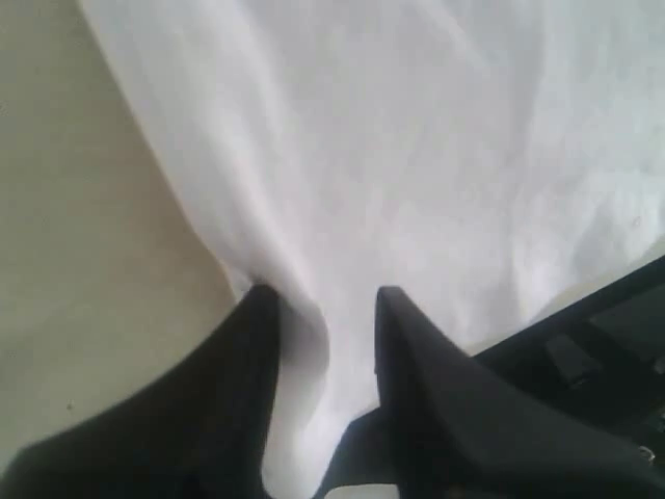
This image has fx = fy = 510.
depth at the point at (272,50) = 97 millimeters
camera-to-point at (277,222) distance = 115 millimeters
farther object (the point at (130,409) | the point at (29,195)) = the point at (29,195)
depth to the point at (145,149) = 97 millimeters
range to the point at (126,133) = 94 millimeters
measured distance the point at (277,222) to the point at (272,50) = 37 millimeters
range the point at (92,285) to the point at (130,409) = 44 millimeters
